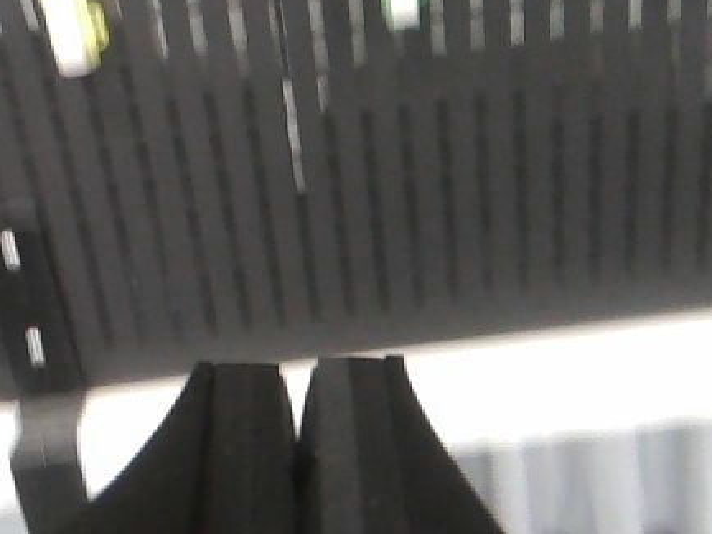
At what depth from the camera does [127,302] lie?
14.24 inches

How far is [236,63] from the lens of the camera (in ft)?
1.061

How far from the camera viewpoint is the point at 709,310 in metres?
0.391

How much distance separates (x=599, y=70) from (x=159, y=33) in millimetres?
181

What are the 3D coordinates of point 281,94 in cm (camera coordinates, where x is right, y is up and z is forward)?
(-3.1, 7.1, 33.1)

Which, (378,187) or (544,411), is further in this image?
(544,411)

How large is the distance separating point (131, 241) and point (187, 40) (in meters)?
0.092

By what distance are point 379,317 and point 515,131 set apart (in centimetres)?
10.2

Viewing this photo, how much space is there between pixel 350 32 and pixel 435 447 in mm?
259

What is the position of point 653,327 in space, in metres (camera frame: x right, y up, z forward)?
(0.136, -0.027, 0.391)

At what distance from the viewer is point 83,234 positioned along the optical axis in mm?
347

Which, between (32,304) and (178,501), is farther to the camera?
(32,304)

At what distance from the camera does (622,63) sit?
0.340 metres

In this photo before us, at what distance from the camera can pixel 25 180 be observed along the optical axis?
335 mm

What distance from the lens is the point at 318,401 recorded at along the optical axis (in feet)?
0.324

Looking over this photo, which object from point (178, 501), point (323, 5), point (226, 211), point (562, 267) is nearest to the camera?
point (178, 501)

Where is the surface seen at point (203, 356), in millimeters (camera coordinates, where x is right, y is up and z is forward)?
(-70, -42, 376)

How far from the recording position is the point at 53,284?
0.353m

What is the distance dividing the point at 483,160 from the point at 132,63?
0.500ft

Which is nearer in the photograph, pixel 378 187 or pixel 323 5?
pixel 323 5

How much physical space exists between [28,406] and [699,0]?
338 millimetres

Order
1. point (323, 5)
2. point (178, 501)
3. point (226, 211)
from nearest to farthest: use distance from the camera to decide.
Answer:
point (178, 501) → point (323, 5) → point (226, 211)

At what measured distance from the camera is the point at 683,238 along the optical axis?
0.375m
